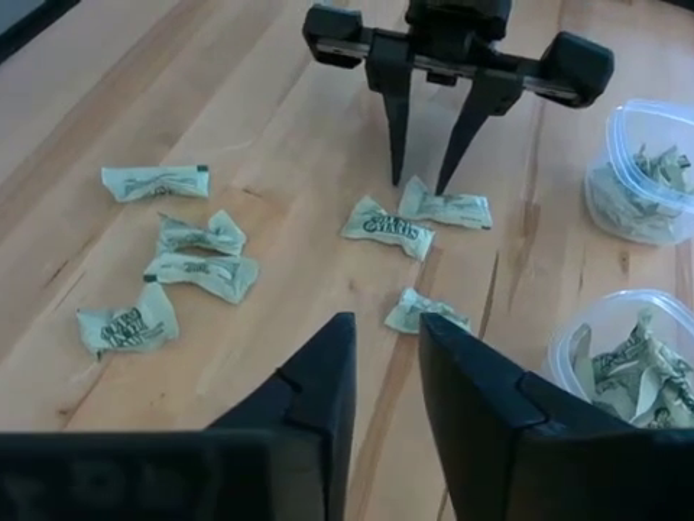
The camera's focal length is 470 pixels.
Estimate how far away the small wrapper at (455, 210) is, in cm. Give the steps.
True span: about 6.1 cm
Endpoints: (403, 195), (492, 221)
Span in pixels = sqrt((492 - 403)^2 + (221 - 195)^2) = 93 px
Depth = focal length * true span / span in pixels = 470 * 6.1 / 93 = 30.8 cm
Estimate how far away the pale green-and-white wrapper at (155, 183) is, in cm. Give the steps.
True span: about 5.8 cm
Endpoints: (106, 185), (209, 182)
Span in pixels = sqrt((209 - 106)^2 + (185 - 182)^2) = 103 px
Depth = focal length * true span / span in pixels = 470 * 5.8 / 103 = 26.5 cm
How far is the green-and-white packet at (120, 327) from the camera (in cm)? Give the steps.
True span: about 4.7 cm
Endpoints: (82, 342), (172, 309)
Span in pixels = sqrt((172 - 82)^2 + (342 - 309)^2) = 96 px
Depth = focal length * true span / span in pixels = 470 * 4.7 / 96 = 23.0 cm
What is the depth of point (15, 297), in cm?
24.2
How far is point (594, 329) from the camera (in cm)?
22.7
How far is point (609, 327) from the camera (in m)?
0.231
